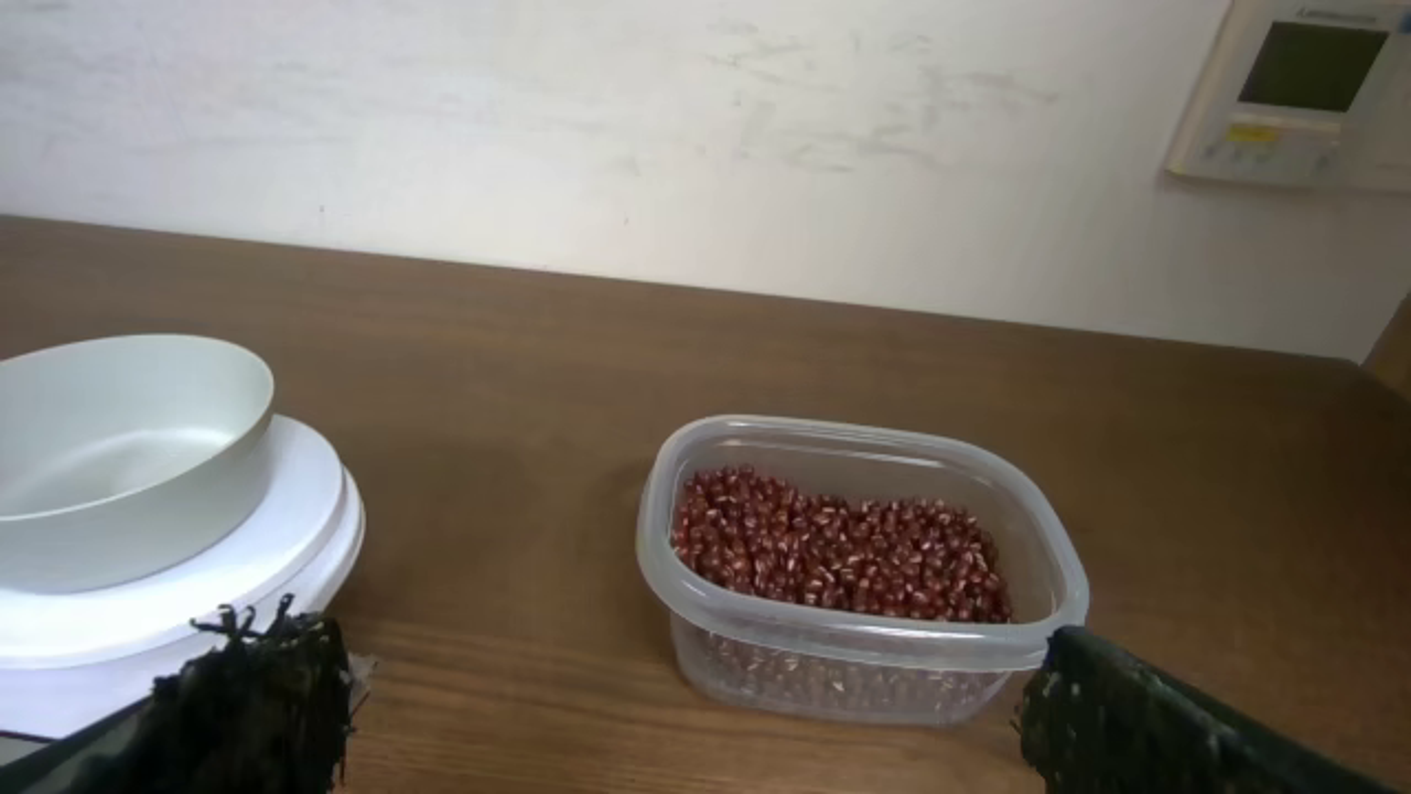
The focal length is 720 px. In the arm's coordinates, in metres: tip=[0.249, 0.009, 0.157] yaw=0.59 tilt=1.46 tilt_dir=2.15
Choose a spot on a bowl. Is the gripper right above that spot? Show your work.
Bowl: at (111, 451)
Where the gripper would land: below the picture
Error right in the picture ≈ -0.247 m
Error up in the picture ≈ 0.187 m
Picture right, in the arm's axes = (cos(yaw), sin(yaw)) = (cos(0.59), sin(0.59)) = (0.831, 0.556)
Picture up, in the arm's axes = (-sin(yaw), cos(yaw)) = (-0.556, 0.831)
Move = error right × picture right + error up × picture up = -0.247 × (0.831, 0.556) + 0.187 × (-0.556, 0.831) = (-0.309, 0.018) m
Target = tip + move = (0.249, 0.009) + (-0.309, 0.018) = (-0.060, 0.027) m
Length of the move = √((-0.309)² + 0.018²) = 0.310 m
Lined up (within 0.02 m)? 0.310 ≥ 0.02, so no
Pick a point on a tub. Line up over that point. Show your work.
Tub: at (858, 561)
Where the gripper would land: below the picture
Error right in the picture ≈ 0.074 m
Error up in the picture ≈ 0.150 m
Picture right, in the arm's axes = (cos(yaw), sin(yaw)) = (cos(0.59), sin(0.59)) = (0.831, 0.556)
Picture up, in the arm's axes = (-sin(yaw), cos(yaw)) = (-0.556, 0.831)
Move = error right × picture right + error up × picture up = 0.074 × (0.831, 0.556) + 0.150 × (-0.556, 0.831) = (-0.022, 0.166) m
Target = tip + move = (0.249, 0.009) + (-0.022, 0.166) = (0.227, 0.175) m
Length of the move = √((-0.022)² + 0.166²) = 0.167 m
Lined up to begin with (within 0.02 m)? 0.167 ≥ 0.02, so no
